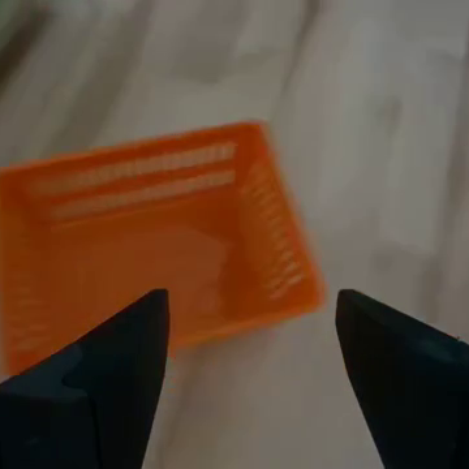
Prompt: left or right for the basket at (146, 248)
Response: Left.

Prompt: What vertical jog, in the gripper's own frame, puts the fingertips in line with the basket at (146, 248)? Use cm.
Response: Down: 4.1 cm.

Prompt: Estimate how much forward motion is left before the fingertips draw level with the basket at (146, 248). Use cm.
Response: About 15.3 cm.

